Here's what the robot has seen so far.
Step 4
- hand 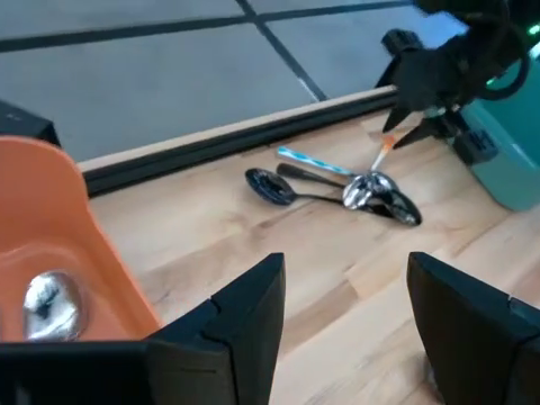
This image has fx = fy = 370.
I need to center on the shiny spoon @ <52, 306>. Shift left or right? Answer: Left
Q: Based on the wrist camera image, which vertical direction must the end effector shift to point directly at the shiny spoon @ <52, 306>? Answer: Down
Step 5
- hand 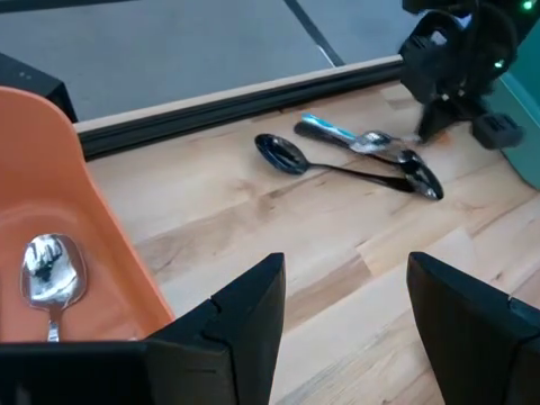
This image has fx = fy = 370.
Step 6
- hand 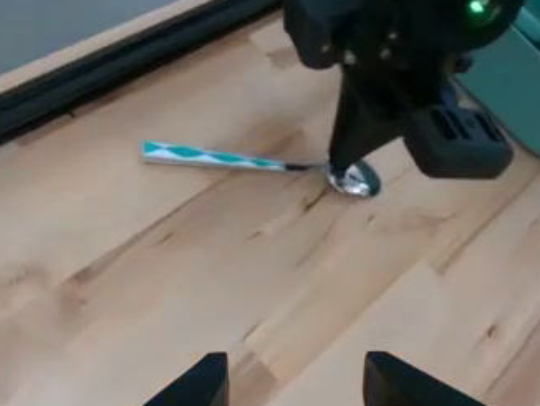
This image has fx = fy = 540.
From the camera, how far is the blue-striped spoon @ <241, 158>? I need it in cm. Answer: Approximately 38 cm
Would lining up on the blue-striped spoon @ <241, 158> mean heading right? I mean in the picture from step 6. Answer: No
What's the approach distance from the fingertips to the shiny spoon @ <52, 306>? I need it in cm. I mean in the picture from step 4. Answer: Approximately 15 cm
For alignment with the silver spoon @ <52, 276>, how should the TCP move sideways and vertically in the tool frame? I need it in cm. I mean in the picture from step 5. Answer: Left by 22 cm, then down by 9 cm
